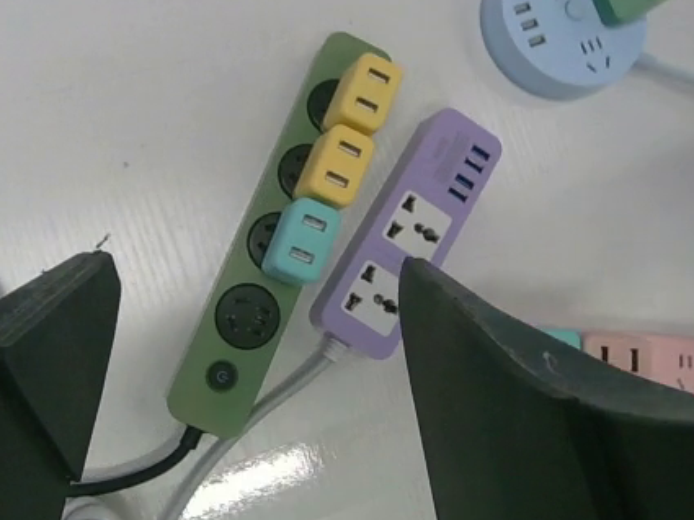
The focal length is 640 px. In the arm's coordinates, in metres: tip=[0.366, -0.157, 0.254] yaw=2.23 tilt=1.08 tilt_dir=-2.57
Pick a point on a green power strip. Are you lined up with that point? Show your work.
Green power strip: pixel (235, 337)
Going straight down, the gripper lands at: (203, 292)
Gap right in the picture ~ 0.018 m
Gap up in the picture ~ -0.025 m
Picture right, in the arm's axes = (cos(yaw), sin(yaw)) = (cos(2.23), sin(2.23)) = (-0.612, 0.790)
Picture up, in the arm's axes = (-sin(yaw), cos(yaw)) = (-0.790, -0.612)
Move = gap right * picture right + gap up * picture up = 0.018 * (-0.612, 0.790) + (-0.025) * (-0.790, -0.612) = (0.009, 0.030) m
Target = tip + move = (0.366, -0.157) + (0.009, 0.030) = (0.375, -0.127) m
Distance to move = sqrt(0.009**2 + 0.030**2) = 0.031 m
Lined up (within 0.02 m)? 0.031 >= 0.02, so no
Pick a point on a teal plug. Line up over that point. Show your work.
Teal plug: pixel (306, 241)
Going straight down, the gripper lands at: (203, 292)
Gap right in the picture ~ 0.048 m
Gap up in the picture ~ 0.024 m
Picture right, in the arm's axes = (cos(yaw), sin(yaw)) = (cos(2.23), sin(2.23)) = (-0.612, 0.790)
Picture up, in the arm's axes = (-sin(yaw), cos(yaw)) = (-0.790, -0.612)
Move = gap right * picture right + gap up * picture up = 0.048 * (-0.612, 0.790) + 0.024 * (-0.790, -0.612) = (-0.048, 0.023) m
Target = tip + move = (0.366, -0.157) + (-0.048, 0.023) = (0.318, -0.134) m
Distance to move = sqrt((-0.048)**2 + 0.023**2) = 0.053 m
Lined up already (within 0.02 m)? 0.053 >= 0.02, so no
